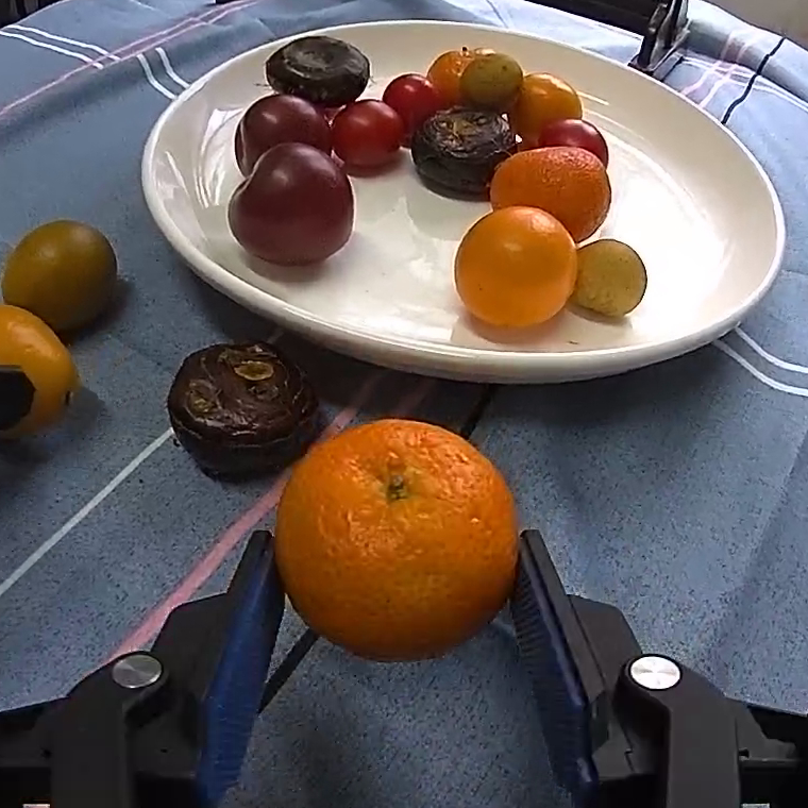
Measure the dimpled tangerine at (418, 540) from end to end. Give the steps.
Physical span ≈ 4.2 cm
Edge pixels: (274, 540), (518, 540)
Span in the image = 518 − 274 = 244 px
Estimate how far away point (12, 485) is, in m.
0.167
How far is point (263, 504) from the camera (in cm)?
17.2
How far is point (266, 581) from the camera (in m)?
0.103
